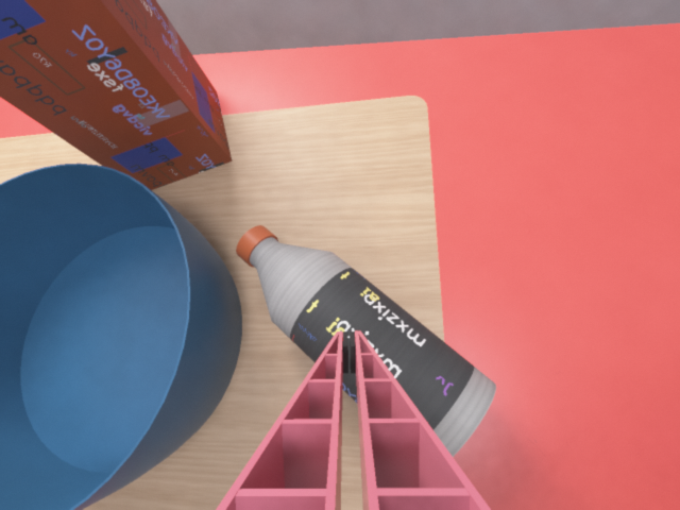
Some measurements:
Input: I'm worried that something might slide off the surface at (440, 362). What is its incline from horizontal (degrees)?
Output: 36°
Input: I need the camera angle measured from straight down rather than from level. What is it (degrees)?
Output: 20°
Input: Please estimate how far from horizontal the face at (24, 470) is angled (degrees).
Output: 80°
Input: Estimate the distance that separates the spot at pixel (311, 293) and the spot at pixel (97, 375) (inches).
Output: 8.1 in
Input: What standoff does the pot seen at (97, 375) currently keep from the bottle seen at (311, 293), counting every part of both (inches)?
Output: 0.5 in
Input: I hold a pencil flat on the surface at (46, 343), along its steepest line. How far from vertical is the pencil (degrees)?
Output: 90°
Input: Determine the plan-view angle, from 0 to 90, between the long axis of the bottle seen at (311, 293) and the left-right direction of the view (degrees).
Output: 41°
